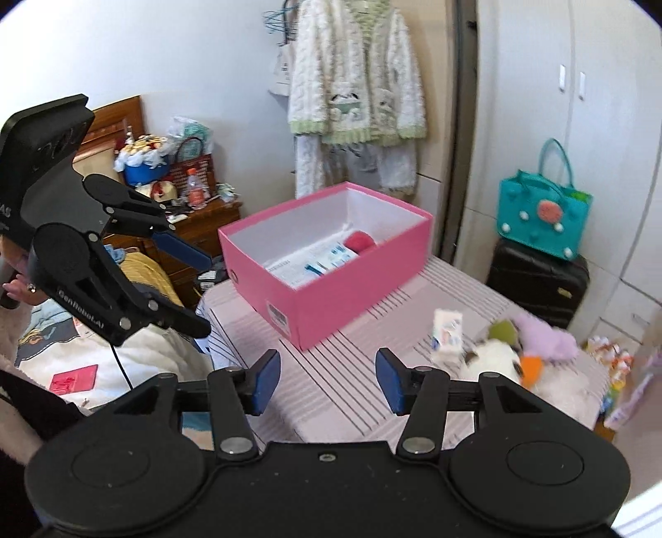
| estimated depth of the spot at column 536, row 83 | 670mm |
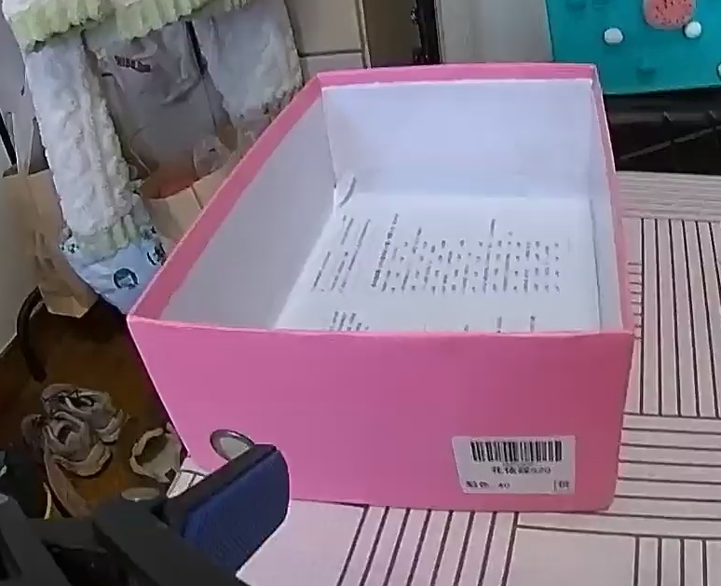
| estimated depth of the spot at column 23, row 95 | 1348mm |
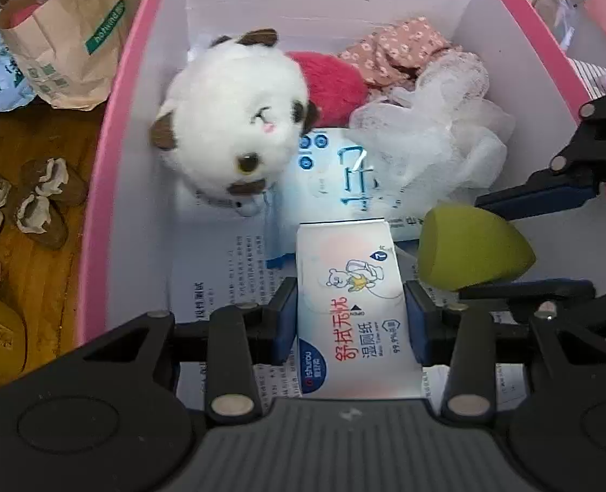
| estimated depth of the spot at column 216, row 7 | 224mm |
